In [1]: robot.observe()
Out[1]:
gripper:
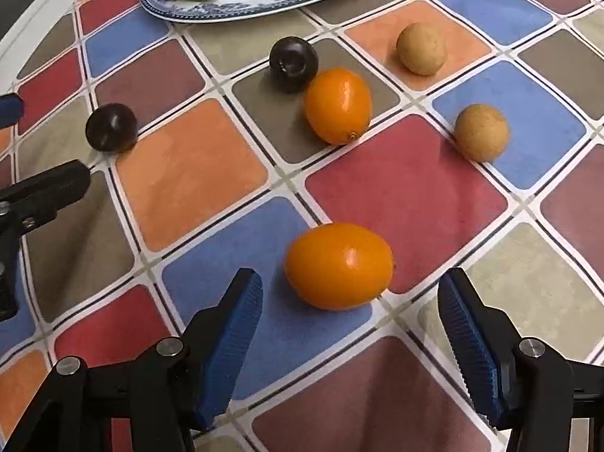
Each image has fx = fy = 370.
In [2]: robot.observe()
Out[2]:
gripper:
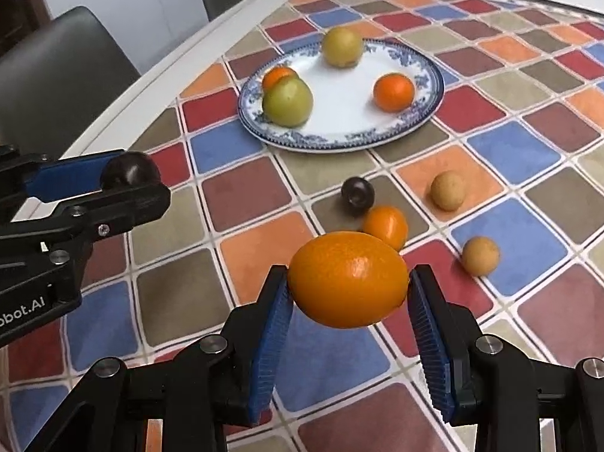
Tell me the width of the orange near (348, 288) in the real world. 3.6 cm
